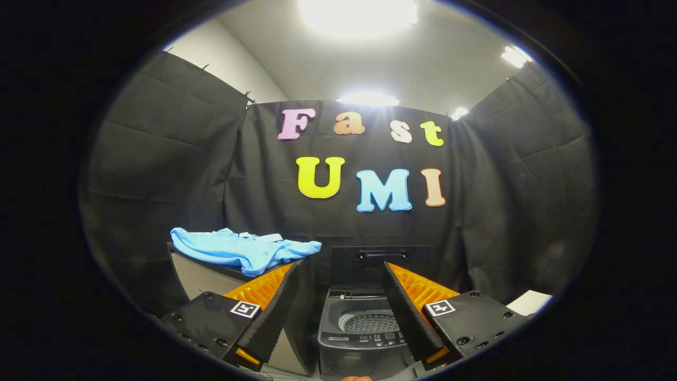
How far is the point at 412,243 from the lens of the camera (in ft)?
3.33

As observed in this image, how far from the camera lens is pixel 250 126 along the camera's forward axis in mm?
1048

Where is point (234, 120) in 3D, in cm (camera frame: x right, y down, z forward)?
(-80.7, -65.8, 98.3)

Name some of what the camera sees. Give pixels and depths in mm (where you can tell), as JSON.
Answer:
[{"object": "light blue garment", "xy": [244, 248], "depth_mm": 324}, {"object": "grey cabinet", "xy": [203, 275]}, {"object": "small dark top-loading washing machine", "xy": [362, 330]}]

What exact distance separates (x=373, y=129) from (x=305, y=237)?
0.99 meters

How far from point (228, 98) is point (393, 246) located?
153.4 cm

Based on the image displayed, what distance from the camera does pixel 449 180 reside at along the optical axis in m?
1.08

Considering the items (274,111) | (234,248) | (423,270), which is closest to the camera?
(234,248)

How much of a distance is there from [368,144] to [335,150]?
24.1cm

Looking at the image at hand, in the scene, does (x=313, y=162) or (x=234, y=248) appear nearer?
(x=234, y=248)

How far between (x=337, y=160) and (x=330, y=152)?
8.5 centimetres

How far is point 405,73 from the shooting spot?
1.71m

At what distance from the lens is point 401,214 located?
1.05m

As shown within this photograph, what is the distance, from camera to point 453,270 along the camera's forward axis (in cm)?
96.6

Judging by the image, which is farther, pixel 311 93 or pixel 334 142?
pixel 311 93

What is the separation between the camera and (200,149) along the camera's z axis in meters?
0.72

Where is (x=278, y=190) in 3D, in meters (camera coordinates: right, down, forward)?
(-0.404, -0.052, 1.046)

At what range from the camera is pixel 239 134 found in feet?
3.31
